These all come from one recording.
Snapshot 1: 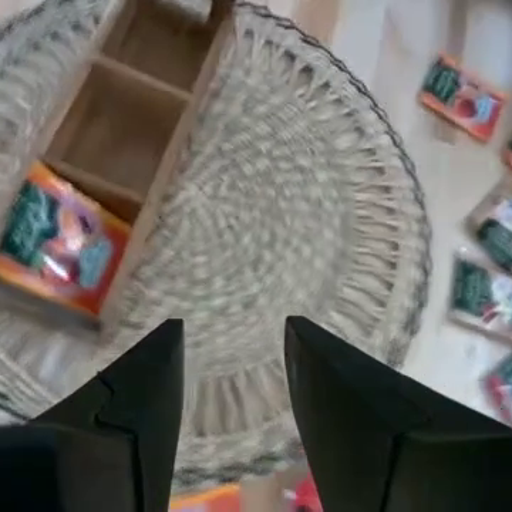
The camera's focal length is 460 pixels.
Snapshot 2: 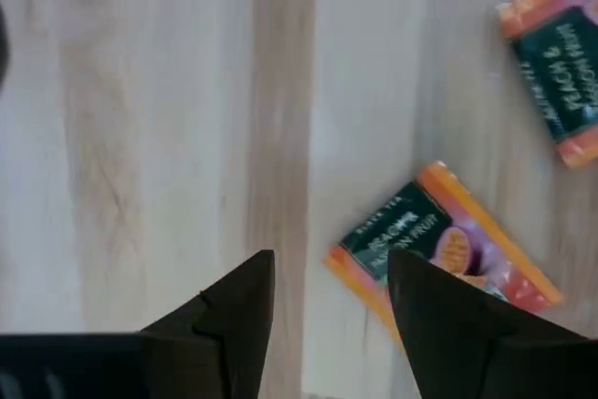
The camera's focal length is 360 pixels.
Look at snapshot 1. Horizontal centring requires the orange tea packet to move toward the right.
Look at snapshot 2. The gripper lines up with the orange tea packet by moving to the right.
